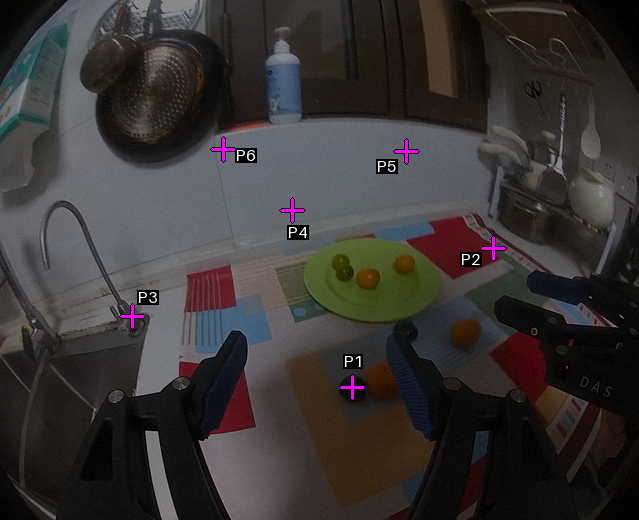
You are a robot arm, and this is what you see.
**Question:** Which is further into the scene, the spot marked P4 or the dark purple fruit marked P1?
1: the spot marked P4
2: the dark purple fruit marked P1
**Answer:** 1

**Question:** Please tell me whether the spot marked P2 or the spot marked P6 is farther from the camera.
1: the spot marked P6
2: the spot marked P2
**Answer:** 2

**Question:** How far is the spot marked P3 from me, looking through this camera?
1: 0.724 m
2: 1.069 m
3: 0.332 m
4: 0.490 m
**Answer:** 3

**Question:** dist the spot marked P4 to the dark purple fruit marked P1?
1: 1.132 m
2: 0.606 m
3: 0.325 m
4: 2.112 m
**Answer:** 3

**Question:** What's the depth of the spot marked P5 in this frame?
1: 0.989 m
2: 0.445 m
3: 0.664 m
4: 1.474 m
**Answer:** 2

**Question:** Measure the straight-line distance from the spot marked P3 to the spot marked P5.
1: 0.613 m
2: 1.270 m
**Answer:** 1

